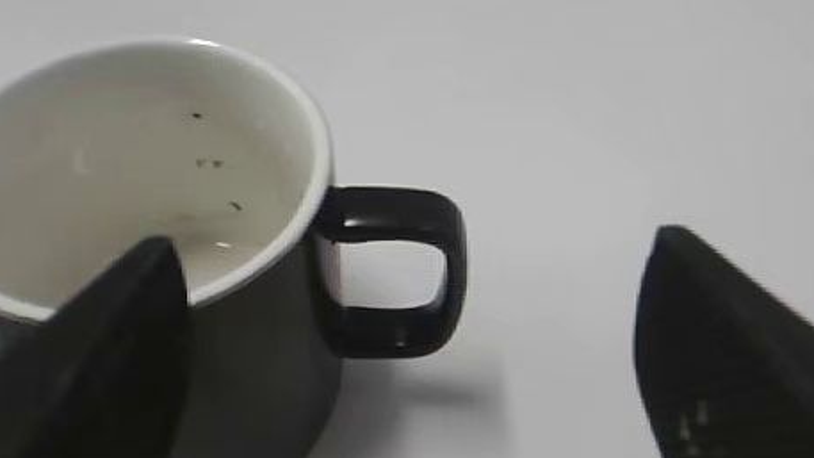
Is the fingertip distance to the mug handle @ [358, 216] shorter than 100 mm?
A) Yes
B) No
A
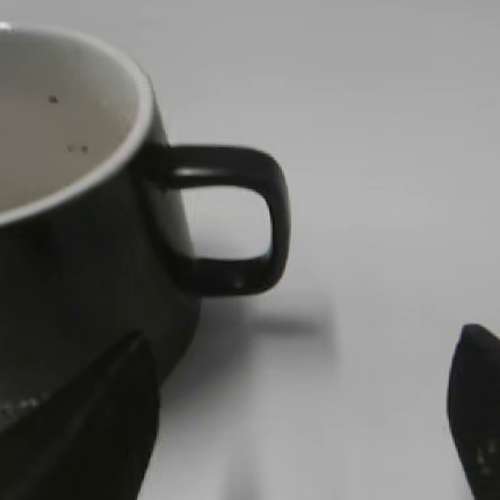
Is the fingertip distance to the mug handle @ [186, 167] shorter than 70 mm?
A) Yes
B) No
A
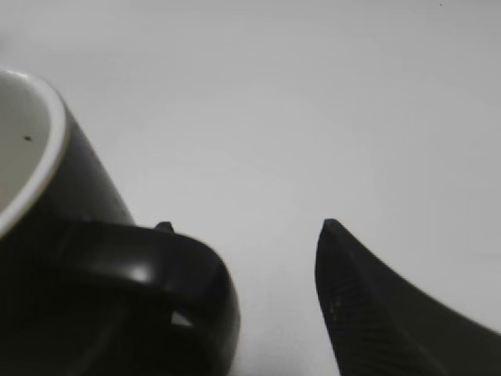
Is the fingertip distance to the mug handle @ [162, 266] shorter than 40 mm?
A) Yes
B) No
B
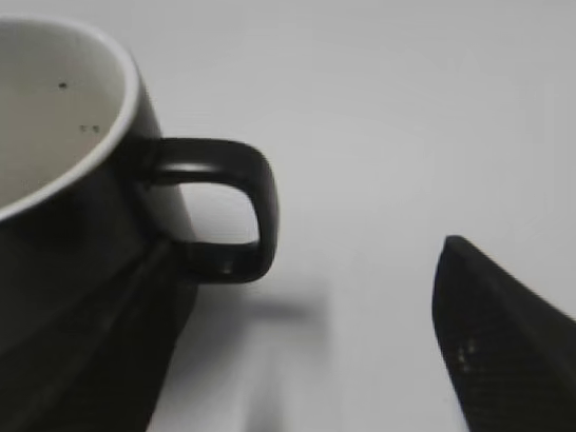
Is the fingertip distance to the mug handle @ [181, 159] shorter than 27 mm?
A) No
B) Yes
A
